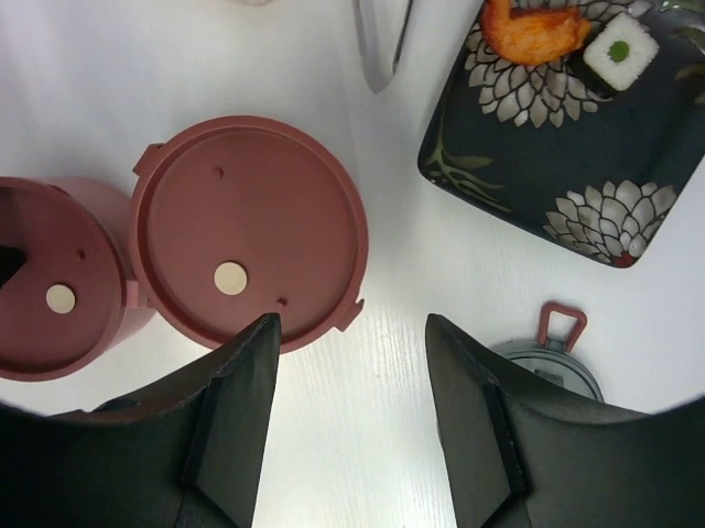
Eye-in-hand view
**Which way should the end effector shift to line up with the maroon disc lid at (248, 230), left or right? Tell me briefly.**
Confirmed: left.

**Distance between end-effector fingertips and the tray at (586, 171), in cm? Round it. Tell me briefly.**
It measures 27 cm.

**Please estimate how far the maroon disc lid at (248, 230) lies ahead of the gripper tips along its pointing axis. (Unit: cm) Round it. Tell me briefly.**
Roughly 11 cm ahead of the tips.

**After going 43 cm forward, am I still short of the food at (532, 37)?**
No.

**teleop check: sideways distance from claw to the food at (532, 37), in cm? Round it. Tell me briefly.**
12 cm to the right, more or less.

